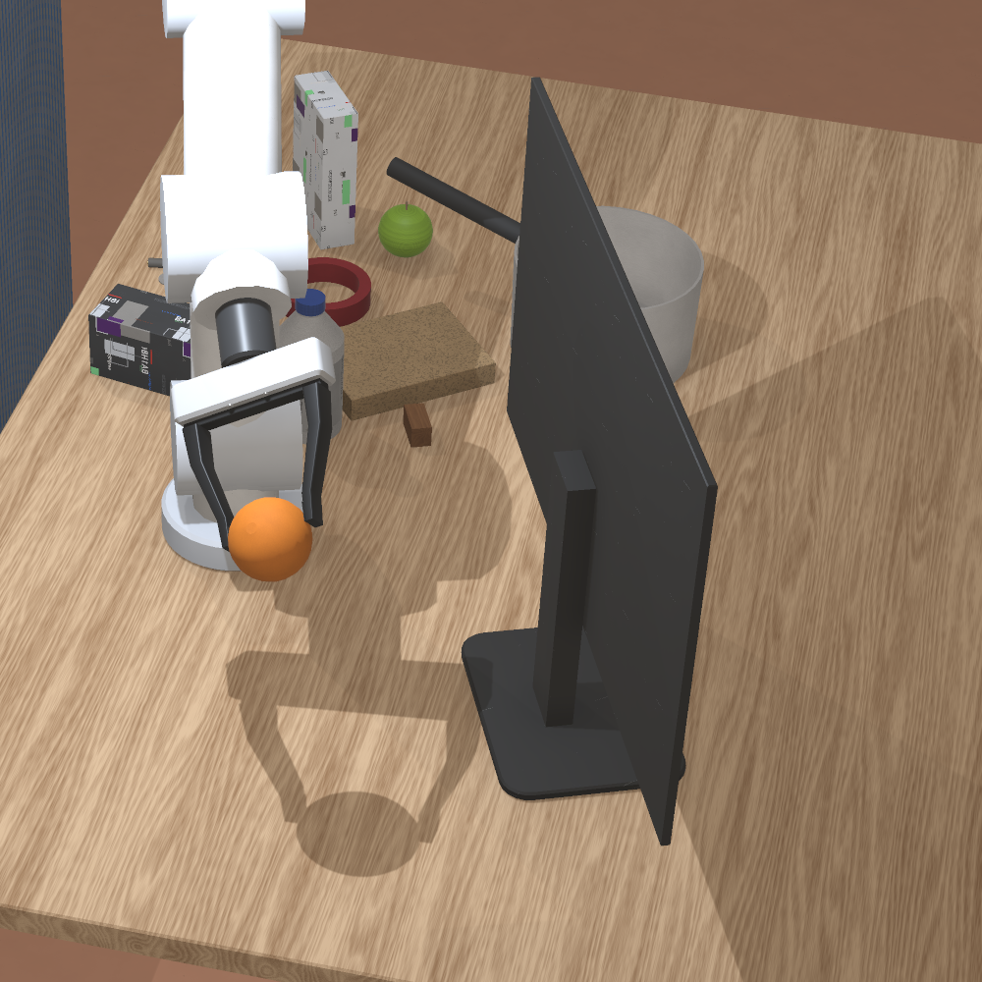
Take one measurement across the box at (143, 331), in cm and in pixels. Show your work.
Physical span ≈ 9.8 cm
Opposite edges: (129, 384), (154, 294)
Span in pixels = √((154 - 129)² + (384 - 294)²) = 93 px
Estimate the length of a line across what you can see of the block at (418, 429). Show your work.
Physical span ≈ 4.8 cm
Opposite edges: (410, 403), (424, 446)
Span in pixels = √((424 - 410)² + (446 - 403)²) = 45 px
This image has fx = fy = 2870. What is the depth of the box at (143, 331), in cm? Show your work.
Distance from the camera = focal length · physical span / span in pixels = 2870 · 9.8 / 93 = 302.4 cm
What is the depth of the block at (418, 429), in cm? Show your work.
Distance from the camera = focal length · physical span / span in pixels = 2870 · 4.8 / 45 = 306.1 cm
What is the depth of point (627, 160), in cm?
338.7
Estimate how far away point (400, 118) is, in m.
3.43
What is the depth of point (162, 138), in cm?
482.7
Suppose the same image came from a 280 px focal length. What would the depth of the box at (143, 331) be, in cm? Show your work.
Distance from the camera = focal length · physical span / span in pixels = 280 · 9.8 / 93 = 29.5 cm
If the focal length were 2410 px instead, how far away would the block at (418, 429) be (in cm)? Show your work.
Distance from the camera = focal length · physical span / span in pixels = 2410 · 4.8 / 45 = 257.1 cm
